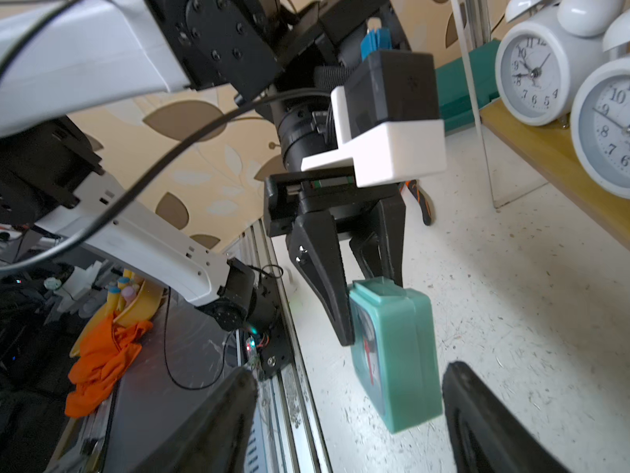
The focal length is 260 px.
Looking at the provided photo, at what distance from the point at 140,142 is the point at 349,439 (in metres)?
0.651

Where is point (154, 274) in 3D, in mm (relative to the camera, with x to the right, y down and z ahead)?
(-205, 45, 370)

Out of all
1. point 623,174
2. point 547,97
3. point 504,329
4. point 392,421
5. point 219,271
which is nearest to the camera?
point 392,421

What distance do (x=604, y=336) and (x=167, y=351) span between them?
78.7 cm

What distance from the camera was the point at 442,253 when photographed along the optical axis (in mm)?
386

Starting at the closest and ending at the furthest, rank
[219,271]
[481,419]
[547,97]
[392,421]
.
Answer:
[481,419] → [392,421] → [547,97] → [219,271]

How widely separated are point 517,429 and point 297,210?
0.466 ft

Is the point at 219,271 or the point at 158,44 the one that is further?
the point at 219,271

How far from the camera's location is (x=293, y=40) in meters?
0.175

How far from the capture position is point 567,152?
0.194 m

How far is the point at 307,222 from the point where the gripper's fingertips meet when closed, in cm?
9.0

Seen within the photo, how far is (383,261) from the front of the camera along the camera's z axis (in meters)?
0.175

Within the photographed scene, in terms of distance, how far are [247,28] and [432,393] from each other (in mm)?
219

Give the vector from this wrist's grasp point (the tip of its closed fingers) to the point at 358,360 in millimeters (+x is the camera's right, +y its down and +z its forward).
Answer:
(17, 23, 70)

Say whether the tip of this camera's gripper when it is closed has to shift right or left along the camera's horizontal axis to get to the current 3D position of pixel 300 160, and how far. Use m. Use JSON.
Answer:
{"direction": "left", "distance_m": 0.022}

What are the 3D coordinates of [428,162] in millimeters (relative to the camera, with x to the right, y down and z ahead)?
(46, -28, 102)

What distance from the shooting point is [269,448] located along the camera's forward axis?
389mm

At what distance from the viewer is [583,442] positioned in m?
0.214

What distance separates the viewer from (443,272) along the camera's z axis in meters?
0.371

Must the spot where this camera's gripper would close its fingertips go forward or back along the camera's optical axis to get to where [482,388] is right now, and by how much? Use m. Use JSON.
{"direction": "back", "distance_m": 0.023}

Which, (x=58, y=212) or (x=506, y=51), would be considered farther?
(x=58, y=212)

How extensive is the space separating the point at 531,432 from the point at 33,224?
52.7 cm

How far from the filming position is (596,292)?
0.256 meters

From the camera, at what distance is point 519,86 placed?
0.220 metres

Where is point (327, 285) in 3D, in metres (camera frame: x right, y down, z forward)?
(0.009, 0.028, 0.165)

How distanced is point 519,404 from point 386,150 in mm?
306
